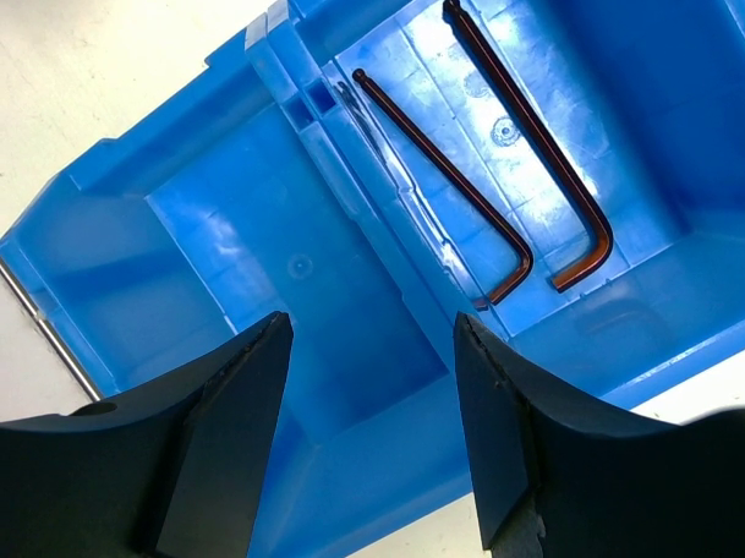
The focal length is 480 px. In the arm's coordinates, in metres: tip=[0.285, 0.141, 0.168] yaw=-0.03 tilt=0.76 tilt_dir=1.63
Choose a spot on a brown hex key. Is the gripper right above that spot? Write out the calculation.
Brown hex key: pixel (471, 38)
Going straight down, the gripper lands at: (405, 265)
Offset right in the image ≈ 0.038 m
Offset up in the image ≈ 0.132 m
Image right, in the arm's axes = (cos(yaw), sin(yaw)) = (cos(-0.03), sin(-0.03)) = (1.000, -0.030)
Image up, in the arm's axes = (-sin(yaw), cos(yaw)) = (0.030, 1.000)
Move = offset right * image right + offset up * image up = 0.038 * (1.000, -0.030) + 0.132 * (0.030, 1.000) = (0.042, 0.131) m
New position = tip + move = (0.285, 0.141) + (0.042, 0.131) = (0.327, 0.272) m
Distance to move = sqrt(0.042^2 + 0.131^2) = 0.138 m
Lined up (within 0.02 m)? 0.138 >= 0.02, so no
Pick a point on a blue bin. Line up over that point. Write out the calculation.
Blue bin: pixel (267, 191)
Going straight down, the gripper lands at: (405, 265)
Offset right in the image ≈ -0.088 m
Offset up in the image ≈ 0.045 m
Image right, in the arm's axes = (cos(yaw), sin(yaw)) = (cos(-0.03), sin(-0.03)) = (1.000, -0.030)
Image up, in the arm's axes = (-sin(yaw), cos(yaw)) = (0.030, 1.000)
Move = offset right * image right + offset up * image up = -0.088 * (1.000, -0.030) + 0.045 * (0.030, 1.000) = (-0.087, 0.048) m
New position = tip + move = (0.285, 0.141) + (-0.087, 0.048) = (0.198, 0.189) m
Distance to move = sqrt((-0.087)^2 + 0.048^2) = 0.099 m
Lined up to begin with (within 0.02 m)? 0.099 >= 0.02, so no
